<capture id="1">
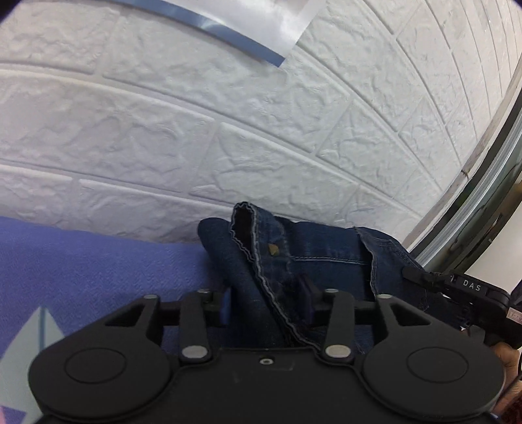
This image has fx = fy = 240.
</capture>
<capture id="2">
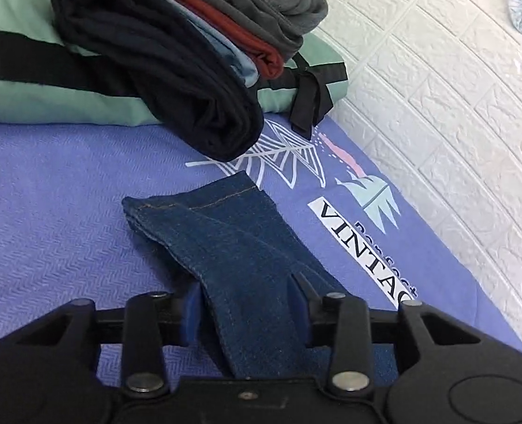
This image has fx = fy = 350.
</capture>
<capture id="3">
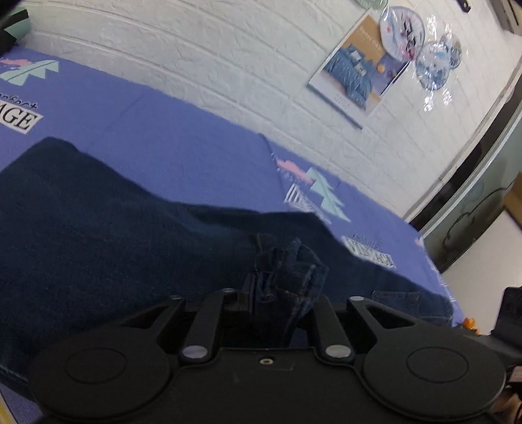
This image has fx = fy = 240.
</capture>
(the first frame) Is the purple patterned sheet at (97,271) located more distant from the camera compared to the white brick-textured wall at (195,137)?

no

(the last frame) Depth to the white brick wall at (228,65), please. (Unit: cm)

Roughly 42.7 centimetres.

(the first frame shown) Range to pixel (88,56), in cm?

It's about 8.5 centimetres away.

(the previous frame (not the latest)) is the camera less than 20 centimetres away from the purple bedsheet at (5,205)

yes

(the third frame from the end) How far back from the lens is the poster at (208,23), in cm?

About 10.3 centimetres.

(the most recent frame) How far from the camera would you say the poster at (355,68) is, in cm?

Somewhere near 47.3 centimetres.

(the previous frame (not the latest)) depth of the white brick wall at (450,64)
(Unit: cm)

Estimated at 48.5 centimetres.

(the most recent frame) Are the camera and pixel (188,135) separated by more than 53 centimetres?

no

